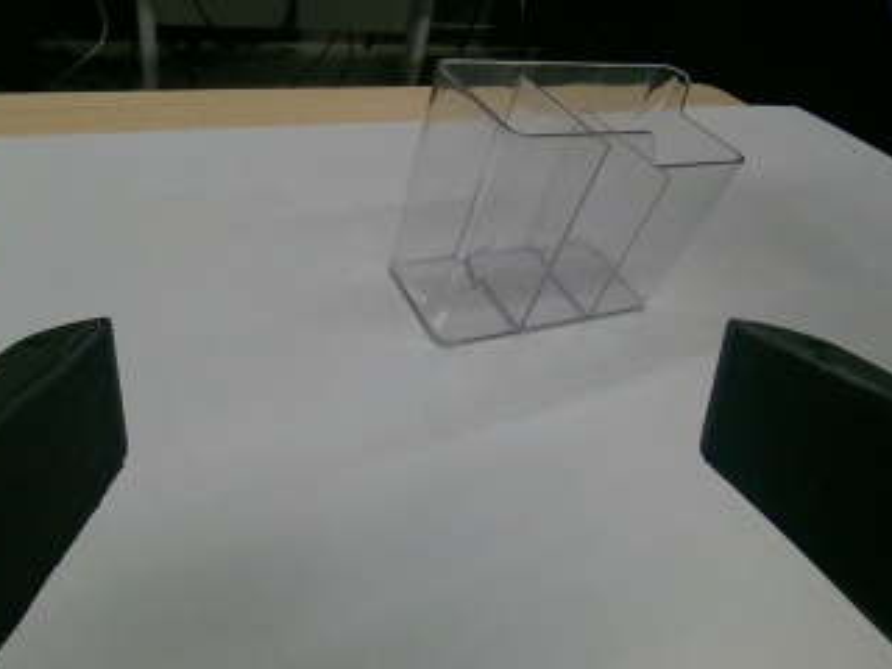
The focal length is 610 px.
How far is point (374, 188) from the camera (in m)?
0.349
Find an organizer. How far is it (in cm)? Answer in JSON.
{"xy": [572, 177], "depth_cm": 21.8}
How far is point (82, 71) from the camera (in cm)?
163.6
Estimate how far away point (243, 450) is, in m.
0.212
